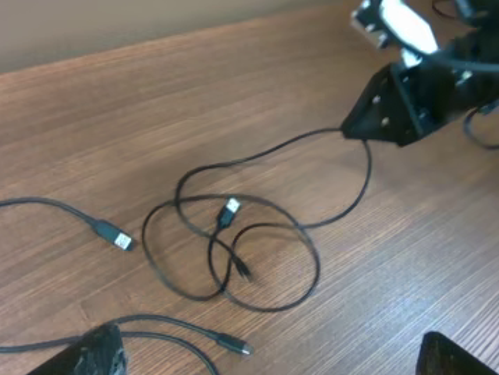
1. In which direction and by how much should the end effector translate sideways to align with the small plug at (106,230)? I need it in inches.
6.2 inches to the left
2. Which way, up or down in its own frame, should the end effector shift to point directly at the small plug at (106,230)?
down
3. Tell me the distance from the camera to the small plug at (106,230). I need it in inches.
about 16.4 inches
